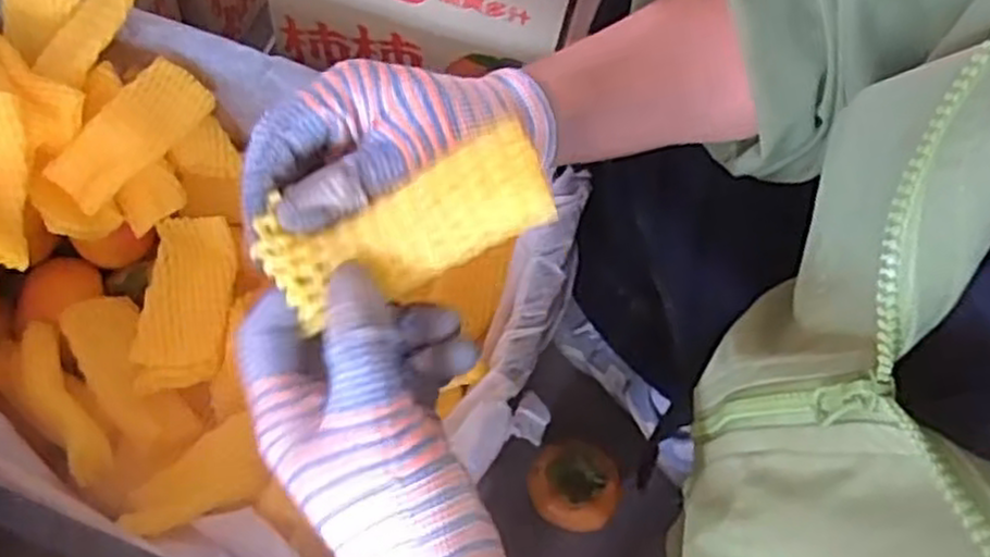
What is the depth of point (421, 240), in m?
0.291
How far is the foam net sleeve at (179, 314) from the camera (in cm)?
53.6
